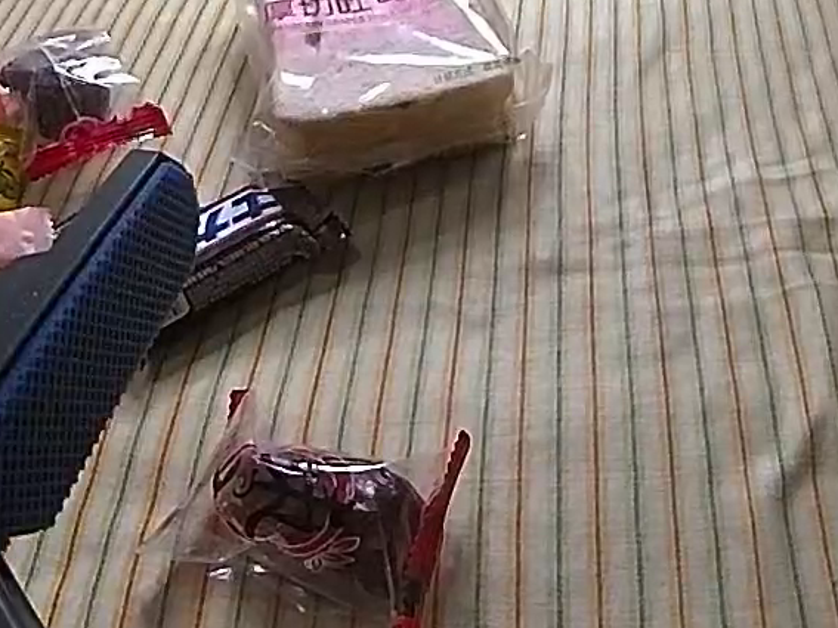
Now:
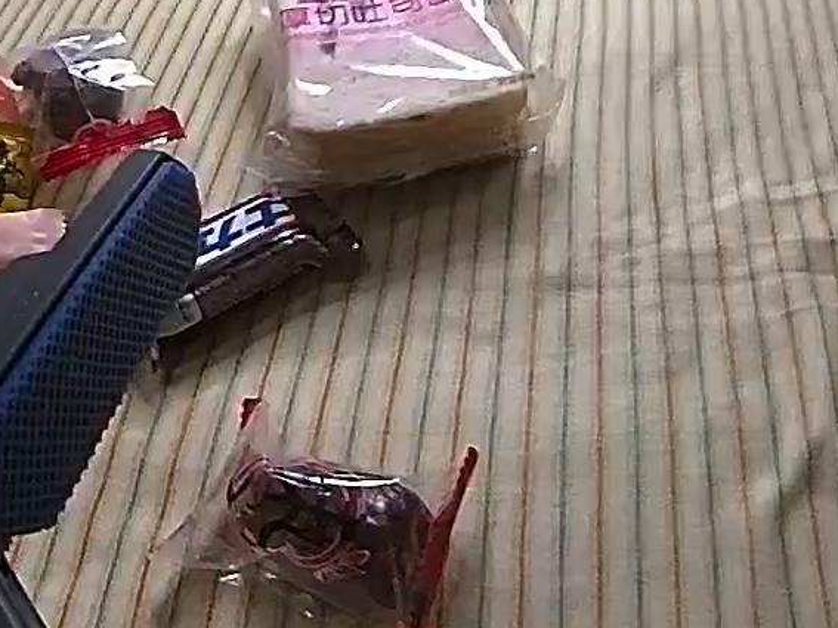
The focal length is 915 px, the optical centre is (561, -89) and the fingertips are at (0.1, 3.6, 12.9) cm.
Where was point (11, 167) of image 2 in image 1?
out of view
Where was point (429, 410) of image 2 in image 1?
[420, 398]
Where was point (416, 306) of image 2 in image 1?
[405, 295]
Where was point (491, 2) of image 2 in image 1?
out of view
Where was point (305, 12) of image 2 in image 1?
[289, 4]
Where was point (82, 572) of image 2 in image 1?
[70, 568]
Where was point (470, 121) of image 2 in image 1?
[457, 109]
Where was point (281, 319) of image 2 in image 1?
[270, 311]
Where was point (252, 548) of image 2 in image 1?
[239, 538]
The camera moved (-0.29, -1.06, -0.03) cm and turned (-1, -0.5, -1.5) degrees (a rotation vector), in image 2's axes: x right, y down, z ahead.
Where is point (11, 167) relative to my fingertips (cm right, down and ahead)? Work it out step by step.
In image 1: out of view, so can't triangulate
Depth ≈ 26.8 cm
Right of the camera ≈ -19.2 cm
Down from the camera ≈ 8.9 cm
Offset = (right, down, depth) − fingertips = (-19.2, 8.9, 26.8) − (0.1, 3.6, 12.9) = (-19.3, 5.3, 13.9) cm
If I closed now, would that point be between the fingertips? no
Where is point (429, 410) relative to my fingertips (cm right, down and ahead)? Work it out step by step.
In image 1: (420, 398)
Lens distortion: too large to triangulate
Depth ≈ 22.0 cm
Right of the camera ≈ -3.6 cm
Down from the camera ≈ 13.5 cm
Offset = (right, down, depth) − fingertips = (-3.6, 13.5, 22.0) − (0.1, 3.6, 12.9) = (-3.7, 9.9, 9.1) cm
If I closed now, would that point be between the fingertips? no
